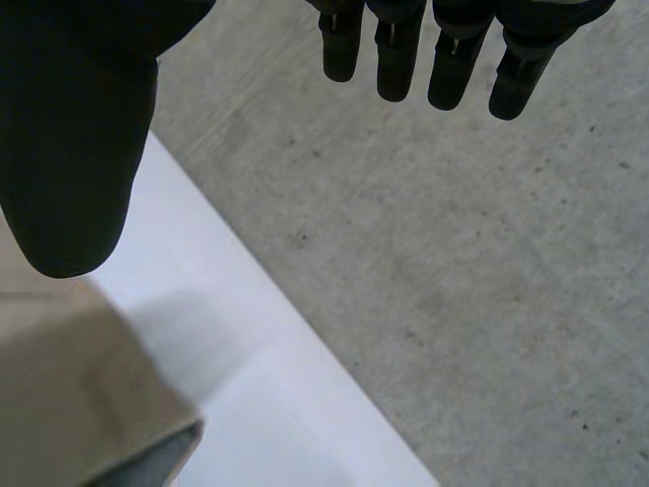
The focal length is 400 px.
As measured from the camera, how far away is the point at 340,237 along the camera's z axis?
0.56 metres

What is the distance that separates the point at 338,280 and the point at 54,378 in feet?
1.26

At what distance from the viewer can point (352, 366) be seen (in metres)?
0.58

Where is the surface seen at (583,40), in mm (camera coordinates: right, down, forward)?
(313, -239, 471)

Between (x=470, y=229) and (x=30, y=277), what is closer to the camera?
(x=30, y=277)

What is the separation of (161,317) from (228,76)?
1.244 ft

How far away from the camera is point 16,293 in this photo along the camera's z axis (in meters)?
0.24

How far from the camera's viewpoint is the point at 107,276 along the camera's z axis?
31.7 cm

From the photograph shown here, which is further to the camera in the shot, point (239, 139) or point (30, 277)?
point (239, 139)

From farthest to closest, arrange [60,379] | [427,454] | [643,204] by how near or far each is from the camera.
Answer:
[427,454]
[643,204]
[60,379]

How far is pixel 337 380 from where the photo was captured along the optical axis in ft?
1.74

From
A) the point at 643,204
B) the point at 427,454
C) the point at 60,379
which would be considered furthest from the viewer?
the point at 427,454

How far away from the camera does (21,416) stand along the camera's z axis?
0.662ft

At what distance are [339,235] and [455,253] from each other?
6.23 inches

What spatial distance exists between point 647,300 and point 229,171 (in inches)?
22.52

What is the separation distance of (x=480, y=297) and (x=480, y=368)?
9.9 centimetres

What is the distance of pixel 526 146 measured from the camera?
0.50 metres

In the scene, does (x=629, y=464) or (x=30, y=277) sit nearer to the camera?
(x=30, y=277)

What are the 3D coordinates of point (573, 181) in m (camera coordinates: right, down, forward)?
(0.312, -0.073, 0.490)

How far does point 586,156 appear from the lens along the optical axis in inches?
19.07

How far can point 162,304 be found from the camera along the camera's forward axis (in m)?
0.35

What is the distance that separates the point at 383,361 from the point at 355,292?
10.7 centimetres

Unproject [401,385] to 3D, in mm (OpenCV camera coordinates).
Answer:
(114, 206, 566)
